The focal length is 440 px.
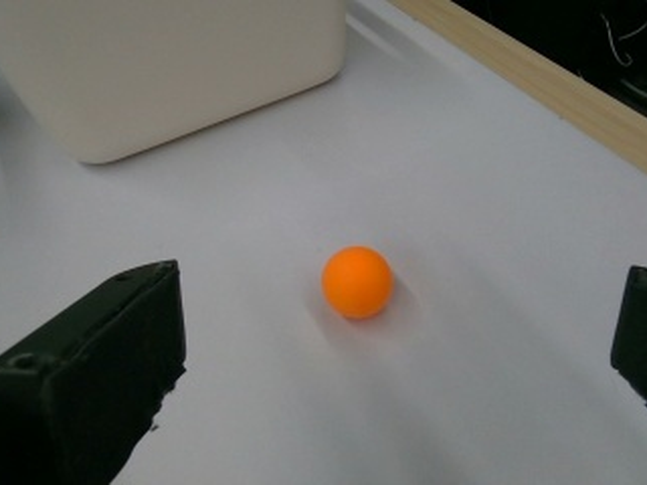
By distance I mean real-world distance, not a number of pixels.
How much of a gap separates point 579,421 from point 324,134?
10.21 inches

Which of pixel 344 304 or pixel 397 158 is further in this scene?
pixel 397 158

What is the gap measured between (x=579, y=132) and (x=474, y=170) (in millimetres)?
98

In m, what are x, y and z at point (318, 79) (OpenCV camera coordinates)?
(-0.004, -0.140, 0.377)

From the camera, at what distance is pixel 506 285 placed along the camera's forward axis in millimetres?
255

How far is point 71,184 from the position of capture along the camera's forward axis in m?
0.34

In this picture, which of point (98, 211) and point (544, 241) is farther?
point (98, 211)

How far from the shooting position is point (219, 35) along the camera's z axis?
0.30 metres

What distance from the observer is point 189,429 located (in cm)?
22.4

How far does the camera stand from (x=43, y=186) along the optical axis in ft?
1.11

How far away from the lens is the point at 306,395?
0.750 feet

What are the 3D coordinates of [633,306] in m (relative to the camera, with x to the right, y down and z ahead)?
(0.057, 0.012, 0.077)

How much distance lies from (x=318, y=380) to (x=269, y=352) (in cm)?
3.2

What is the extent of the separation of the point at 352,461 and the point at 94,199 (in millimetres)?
255

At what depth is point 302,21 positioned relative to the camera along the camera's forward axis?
1.078 feet

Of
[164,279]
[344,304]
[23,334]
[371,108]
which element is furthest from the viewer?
[371,108]

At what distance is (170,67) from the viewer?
30.4 cm

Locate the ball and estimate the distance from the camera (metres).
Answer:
[360, 279], 0.229 metres
